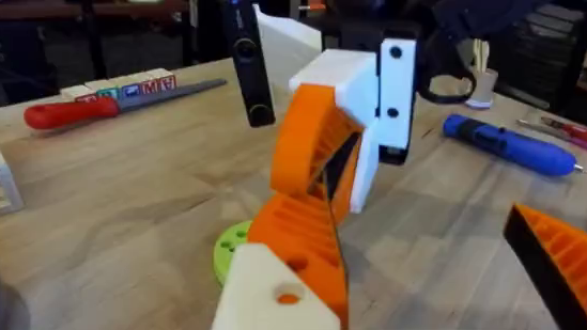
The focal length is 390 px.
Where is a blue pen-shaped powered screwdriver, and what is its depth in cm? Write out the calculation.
Pixel: (534, 154)
Edges: (444, 124), (583, 171)
Size in the image = √((583 - 444)² + (171 - 124)²) = 147 px
Real size ≈ 24.6 cm
Depth = focal length × real size / size in the image = 390 × 24.6 / 147 = 65.3 cm
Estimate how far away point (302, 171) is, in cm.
17.4
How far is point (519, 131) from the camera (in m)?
0.743
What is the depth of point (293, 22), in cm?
30.0
